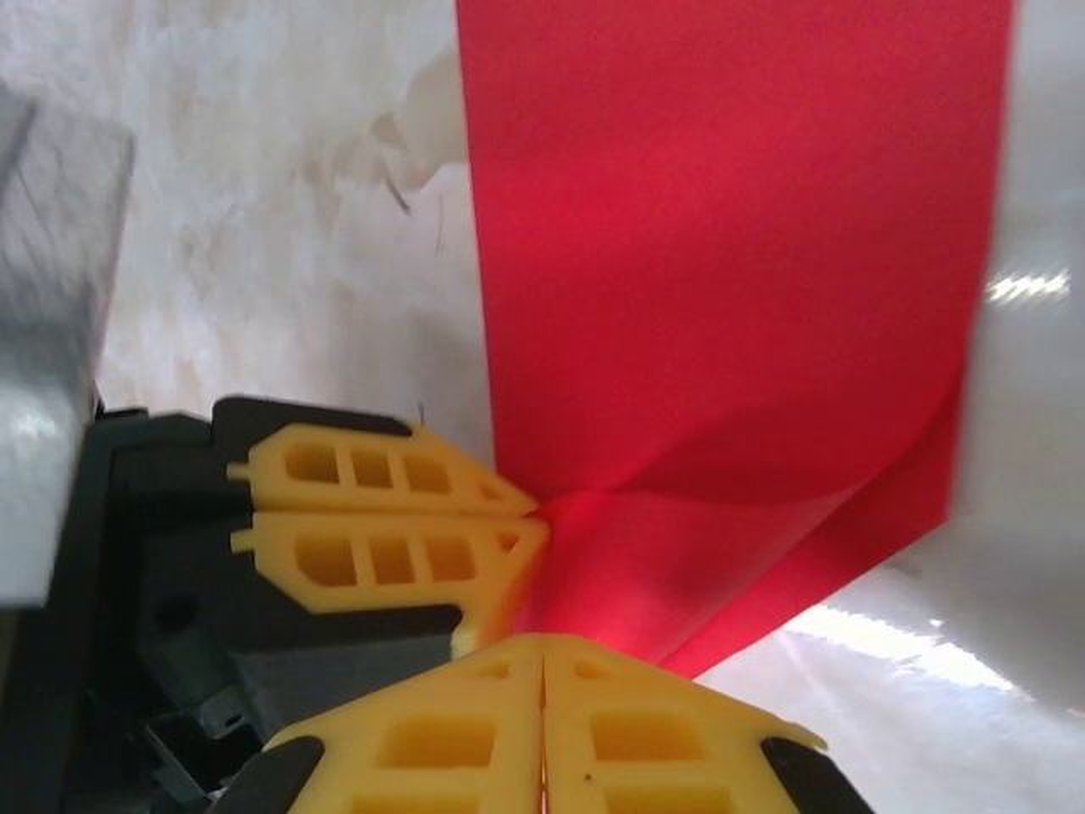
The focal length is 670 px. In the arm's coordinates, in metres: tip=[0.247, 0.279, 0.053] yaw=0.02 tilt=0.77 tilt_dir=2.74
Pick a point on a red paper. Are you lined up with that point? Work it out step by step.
Red paper: at (733, 195)
Spot straight below the gripper: (677, 587)
Gap right in the picture: about 0.005 m
Gap up in the picture: about 0.068 m
Picture right, in the arm's axes = (cos(yaw), sin(yaw)) = (cos(0.02), sin(0.02)) = (1.000, 0.020)
Picture up, in the arm's axes = (-sin(yaw), cos(yaw)) = (-0.020, 1.000)
Move = gap right * picture right + gap up * picture up = 0.005 * (1.000, 0.020) + 0.068 * (-0.020, 1.000) = (0.004, 0.068) m
Target = tip + move = (0.247, 0.279) + (0.004, 0.068) = (0.251, 0.347) m
Length of the move = sqrt(0.004^2 + 0.068^2) = 0.068 m
Lined up (within 0.02 m)? 0.068 >= 0.02, so no
